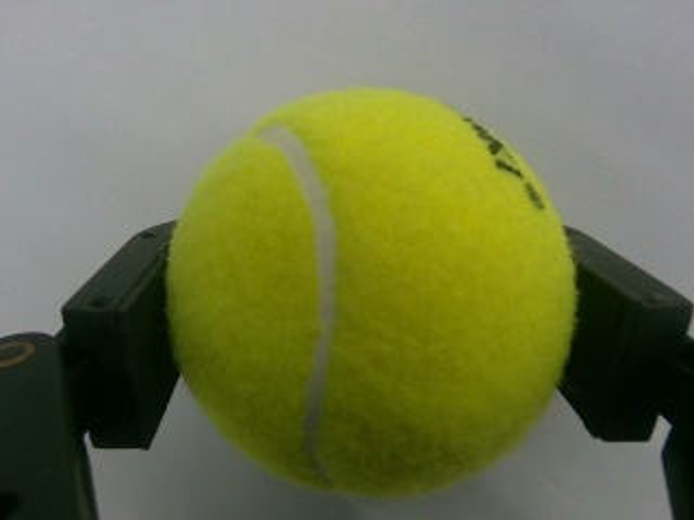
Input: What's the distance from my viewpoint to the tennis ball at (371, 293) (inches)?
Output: Its depth is about 2.5 in.
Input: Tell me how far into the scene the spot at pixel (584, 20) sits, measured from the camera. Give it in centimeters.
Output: It's roughly 12.0 cm from the lens.
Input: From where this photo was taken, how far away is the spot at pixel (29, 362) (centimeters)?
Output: Roughly 6.5 cm.
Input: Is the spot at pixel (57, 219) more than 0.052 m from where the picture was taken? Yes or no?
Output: yes
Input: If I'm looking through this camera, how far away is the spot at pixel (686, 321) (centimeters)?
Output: Roughly 7.4 cm from the viewpoint.
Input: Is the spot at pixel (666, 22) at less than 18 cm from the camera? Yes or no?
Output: yes
